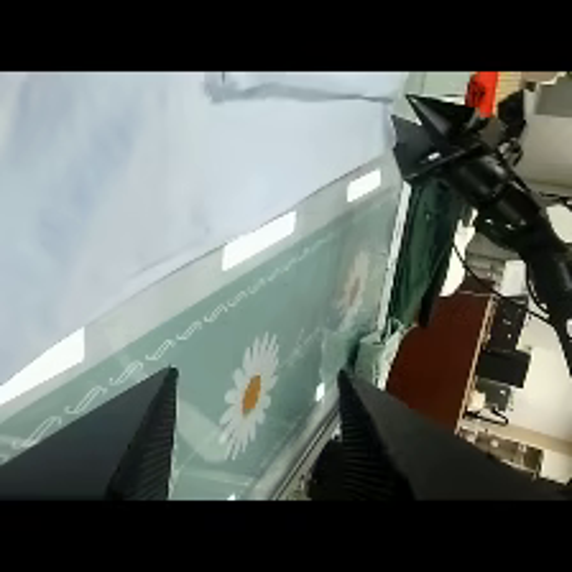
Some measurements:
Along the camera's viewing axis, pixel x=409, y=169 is 690 mm out.
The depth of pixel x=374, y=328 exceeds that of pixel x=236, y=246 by 546 mm.
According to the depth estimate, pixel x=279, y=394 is 639 mm from the camera.
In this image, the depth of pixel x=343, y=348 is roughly 845 mm.
